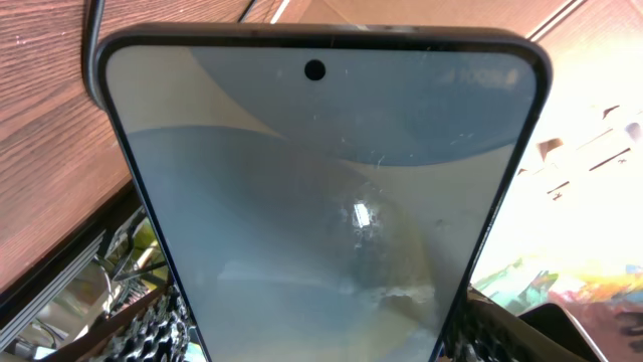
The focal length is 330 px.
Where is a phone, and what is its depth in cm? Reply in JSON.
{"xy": [323, 141], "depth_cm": 6.1}
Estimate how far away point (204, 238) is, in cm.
7.4
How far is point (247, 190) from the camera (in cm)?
6.7
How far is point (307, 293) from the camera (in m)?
0.082
